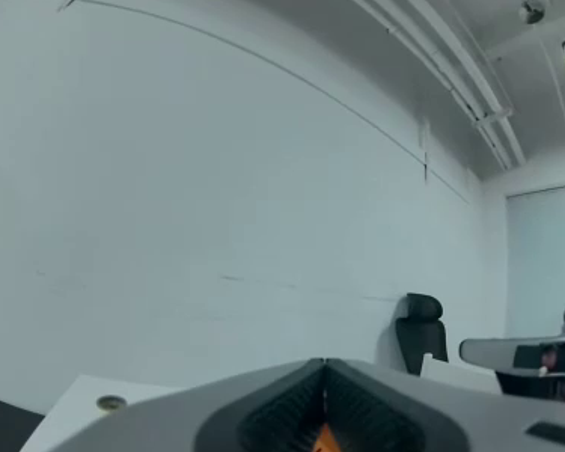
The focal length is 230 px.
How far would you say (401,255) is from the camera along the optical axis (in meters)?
1.27

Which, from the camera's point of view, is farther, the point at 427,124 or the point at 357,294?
the point at 427,124

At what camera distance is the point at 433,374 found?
2.152 feet

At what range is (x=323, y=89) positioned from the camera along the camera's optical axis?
120.8 cm

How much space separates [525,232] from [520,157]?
2.892 ft

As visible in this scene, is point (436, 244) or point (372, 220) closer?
point (372, 220)

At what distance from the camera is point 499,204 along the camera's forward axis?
6.499ft

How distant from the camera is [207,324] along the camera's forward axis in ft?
2.49

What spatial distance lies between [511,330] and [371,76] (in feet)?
9.19

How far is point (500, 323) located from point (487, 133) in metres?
2.02

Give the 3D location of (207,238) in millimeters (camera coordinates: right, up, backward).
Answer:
(-270, -43, -816)

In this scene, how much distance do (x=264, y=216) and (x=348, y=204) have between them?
1.538ft

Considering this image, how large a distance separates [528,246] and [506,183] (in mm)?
839

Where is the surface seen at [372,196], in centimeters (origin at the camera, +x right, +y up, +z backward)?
(51.1, 17.7, -123.4)

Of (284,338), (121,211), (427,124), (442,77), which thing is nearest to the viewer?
(121,211)

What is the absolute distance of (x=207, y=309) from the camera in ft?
2.52

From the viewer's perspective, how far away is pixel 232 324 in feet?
2.61

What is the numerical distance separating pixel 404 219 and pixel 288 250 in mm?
867

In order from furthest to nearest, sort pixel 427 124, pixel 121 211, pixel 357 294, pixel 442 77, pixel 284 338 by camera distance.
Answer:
pixel 427 124 > pixel 442 77 > pixel 357 294 > pixel 284 338 > pixel 121 211

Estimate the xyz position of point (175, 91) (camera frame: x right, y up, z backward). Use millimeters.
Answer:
(-441, 542, -844)

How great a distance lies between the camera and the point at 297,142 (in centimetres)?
106.4

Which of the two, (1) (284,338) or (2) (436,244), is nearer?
(1) (284,338)

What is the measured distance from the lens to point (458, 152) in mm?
2038
